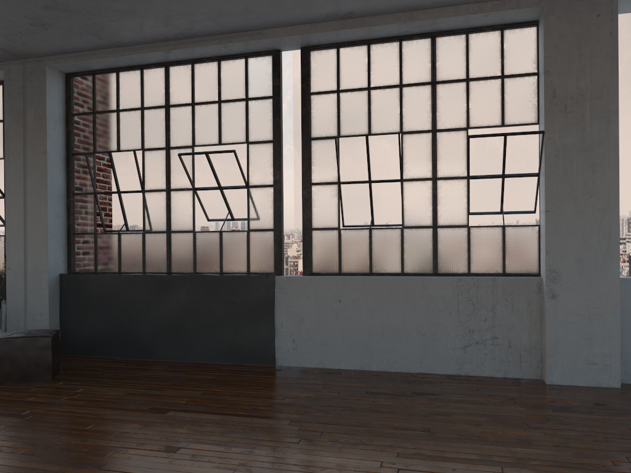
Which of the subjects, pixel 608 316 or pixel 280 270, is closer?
pixel 608 316

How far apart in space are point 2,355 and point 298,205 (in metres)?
29.3

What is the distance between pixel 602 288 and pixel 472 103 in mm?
1985

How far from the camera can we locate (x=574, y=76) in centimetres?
451

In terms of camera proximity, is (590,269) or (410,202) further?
(410,202)

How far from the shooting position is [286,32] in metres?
5.17

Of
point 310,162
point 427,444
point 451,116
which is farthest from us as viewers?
point 310,162

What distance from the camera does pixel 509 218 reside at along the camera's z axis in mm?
24831

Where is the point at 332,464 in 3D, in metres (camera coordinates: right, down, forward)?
(0.09, 1.14, 2.92)

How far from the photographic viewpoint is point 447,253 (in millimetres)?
5108

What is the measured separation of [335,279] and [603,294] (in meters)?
2.30

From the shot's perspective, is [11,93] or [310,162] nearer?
[310,162]

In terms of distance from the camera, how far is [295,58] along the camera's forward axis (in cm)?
3376

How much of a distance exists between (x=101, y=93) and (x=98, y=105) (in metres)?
0.13

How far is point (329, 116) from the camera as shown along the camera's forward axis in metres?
5.40

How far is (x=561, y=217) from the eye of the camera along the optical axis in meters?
4.54

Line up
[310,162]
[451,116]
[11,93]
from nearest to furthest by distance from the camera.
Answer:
1. [451,116]
2. [310,162]
3. [11,93]

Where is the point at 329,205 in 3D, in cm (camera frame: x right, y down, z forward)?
(14, -46, 540)

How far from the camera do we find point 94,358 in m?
5.87

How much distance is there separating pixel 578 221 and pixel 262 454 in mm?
3178

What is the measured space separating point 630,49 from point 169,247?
1996cm

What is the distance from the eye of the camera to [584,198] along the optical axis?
4496mm

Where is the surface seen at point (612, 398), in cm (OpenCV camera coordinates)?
(225, 111, 413)
